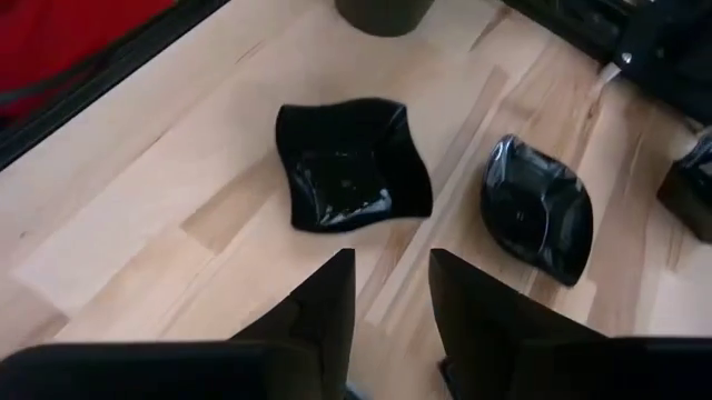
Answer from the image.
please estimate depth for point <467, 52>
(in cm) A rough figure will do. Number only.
33
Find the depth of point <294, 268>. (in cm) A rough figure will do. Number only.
22
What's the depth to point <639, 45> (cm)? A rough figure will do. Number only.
33
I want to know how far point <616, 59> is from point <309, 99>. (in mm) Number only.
285
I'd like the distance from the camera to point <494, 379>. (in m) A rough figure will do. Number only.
0.07
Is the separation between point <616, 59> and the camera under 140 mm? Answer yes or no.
no
